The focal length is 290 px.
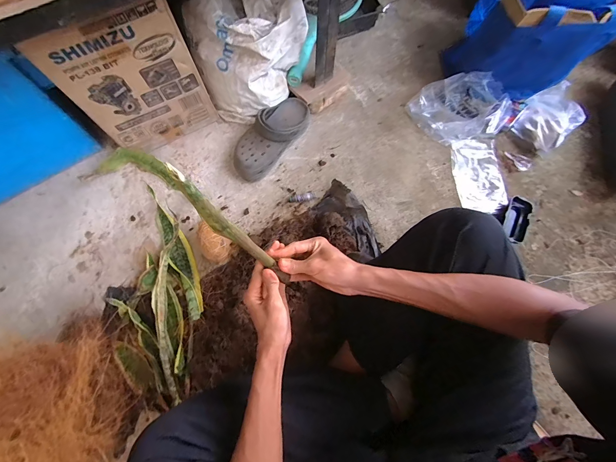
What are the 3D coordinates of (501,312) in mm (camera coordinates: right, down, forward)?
(241, 101, 367)

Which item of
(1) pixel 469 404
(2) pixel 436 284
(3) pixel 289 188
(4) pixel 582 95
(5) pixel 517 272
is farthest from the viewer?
(4) pixel 582 95

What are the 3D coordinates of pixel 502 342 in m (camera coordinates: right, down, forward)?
(0.303, 0.173, 0.461)

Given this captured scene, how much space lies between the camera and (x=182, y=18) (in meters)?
0.63

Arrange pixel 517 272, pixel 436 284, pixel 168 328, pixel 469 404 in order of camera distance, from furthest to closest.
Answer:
pixel 168 328 > pixel 469 404 > pixel 517 272 > pixel 436 284

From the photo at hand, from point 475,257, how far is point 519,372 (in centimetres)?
19.1

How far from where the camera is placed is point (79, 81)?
0.52 m

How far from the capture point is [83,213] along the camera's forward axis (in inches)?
27.57

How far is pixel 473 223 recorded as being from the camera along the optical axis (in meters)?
0.44

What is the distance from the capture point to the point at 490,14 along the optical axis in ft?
2.33

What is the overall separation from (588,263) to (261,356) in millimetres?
747

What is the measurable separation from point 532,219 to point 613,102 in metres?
0.40

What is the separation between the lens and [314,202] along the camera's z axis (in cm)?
69.8

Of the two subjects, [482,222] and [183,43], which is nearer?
[482,222]

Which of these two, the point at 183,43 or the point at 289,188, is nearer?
the point at 183,43

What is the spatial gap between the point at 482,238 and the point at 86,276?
0.78m

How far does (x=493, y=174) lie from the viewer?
72.0cm

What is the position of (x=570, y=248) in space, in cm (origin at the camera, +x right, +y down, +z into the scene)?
(59.4, 3.9, 66.7)

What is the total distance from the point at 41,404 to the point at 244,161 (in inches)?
21.69

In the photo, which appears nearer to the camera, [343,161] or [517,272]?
[517,272]

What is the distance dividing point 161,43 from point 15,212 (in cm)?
55.6

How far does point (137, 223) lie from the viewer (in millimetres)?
687

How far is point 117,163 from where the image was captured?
2.323 feet
